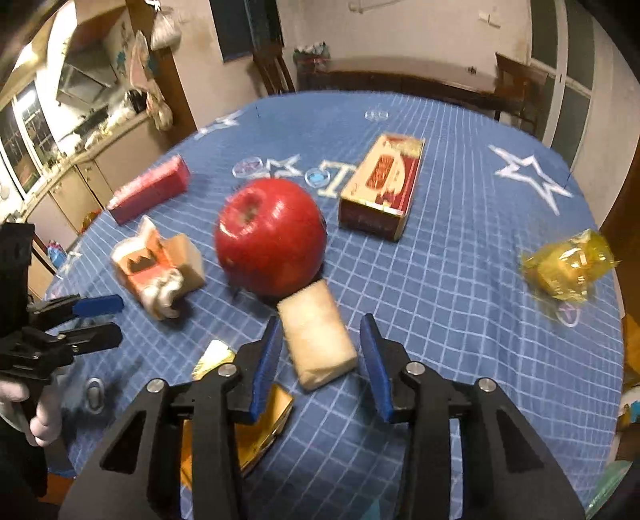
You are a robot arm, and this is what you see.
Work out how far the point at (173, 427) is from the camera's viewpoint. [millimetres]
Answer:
The point at (173, 427) sits about 54 millimetres away.
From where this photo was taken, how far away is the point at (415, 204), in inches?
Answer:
The depth is 8.4 inches.
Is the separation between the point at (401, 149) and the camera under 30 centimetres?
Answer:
Yes.
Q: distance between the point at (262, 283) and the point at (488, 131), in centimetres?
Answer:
Close to 44.4 centimetres.
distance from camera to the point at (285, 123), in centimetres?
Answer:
Around 38.0 centimetres.
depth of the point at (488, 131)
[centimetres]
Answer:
Approximately 31.4 centimetres.
